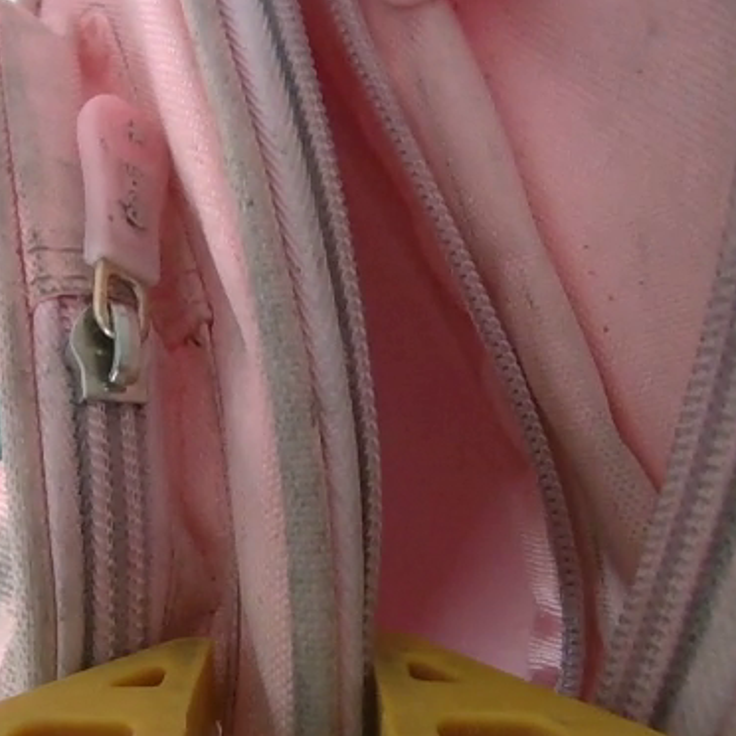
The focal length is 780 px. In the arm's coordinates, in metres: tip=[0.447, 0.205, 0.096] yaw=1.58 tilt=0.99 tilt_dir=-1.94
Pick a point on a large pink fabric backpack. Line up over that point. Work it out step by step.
Large pink fabric backpack: at (438, 281)
Going straight down, the gripper lands at: (287, 671)
Error right in the picture: about -0.005 m, ignoring height (the point only appears right of the landing spot because of the viewpoint)
Error up in the picture: about 0.046 m
Picture right, in the arm's axes = (cos(yaw), sin(yaw)) = (cos(1.58), sin(1.58)) = (-0.009, 1.000)
Picture up, in the arm's axes = (-sin(yaw), cos(yaw)) = (-1.000, -0.009)
Move = error right * picture right + error up * picture up = -0.005 * (-0.009, 1.000) + 0.046 * (-1.000, -0.009) = (-0.046, -0.005) m
Goal = tip + move = (0.447, 0.205) + (-0.046, -0.005) = (0.401, 0.200) m
Distance to move = sqrt((-0.046)^2 + (-0.005)^2) = 0.046 m
Lined up before the move (within 0.02 m)? 0.046 >= 0.02, so no
